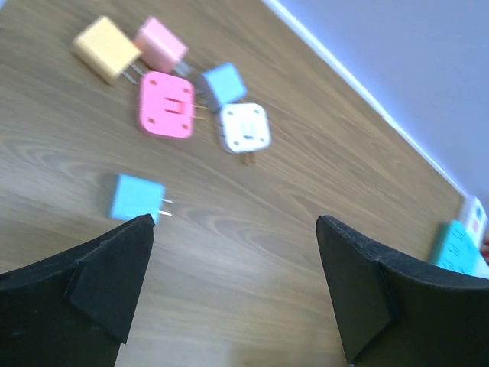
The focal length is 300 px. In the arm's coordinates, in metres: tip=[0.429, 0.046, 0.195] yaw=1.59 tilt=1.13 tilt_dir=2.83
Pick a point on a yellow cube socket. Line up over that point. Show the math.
Yellow cube socket: pixel (102, 46)
Spot straight below the gripper: (136, 225)
Error right in the picture ≈ -0.046 m
Error up in the picture ≈ 0.156 m
Picture right, in the arm's axes = (cos(yaw), sin(yaw)) = (cos(1.59), sin(1.59)) = (-0.019, 1.000)
Picture up, in the arm's axes = (-sin(yaw), cos(yaw)) = (-1.000, -0.019)
Move = error right × picture right + error up × picture up = -0.046 × (-0.019, 1.000) + 0.156 × (-1.000, -0.019) = (-0.155, -0.049) m
Goal = tip + move = (0.429, 0.046) + (-0.155, -0.049) = (0.274, -0.003) m
Length of the move = √((-0.155)² + (-0.049)²) = 0.163 m
Lined up to begin with (within 0.02 m)? 0.163 ≥ 0.02, so no
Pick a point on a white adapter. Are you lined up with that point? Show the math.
White adapter: pixel (243, 126)
Spot straight below the gripper: (136, 225)
Error right in the picture ≈ 0.114 m
Error up in the picture ≈ 0.118 m
Picture right, in the arm's axes = (cos(yaw), sin(yaw)) = (cos(1.59), sin(1.59)) = (-0.019, 1.000)
Picture up, in the arm's axes = (-sin(yaw), cos(yaw)) = (-1.000, -0.019)
Move = error right × picture right + error up × picture up = 0.114 × (-0.019, 1.000) + 0.118 × (-1.000, -0.019) = (-0.120, 0.112) m
Goal = tip + move = (0.429, 0.046) + (-0.120, 0.112) = (0.309, 0.158) m
Length of the move = √((-0.120)² + 0.112²) = 0.164 m
Lined up (within 0.02 m)? 0.164 ≥ 0.02, so no
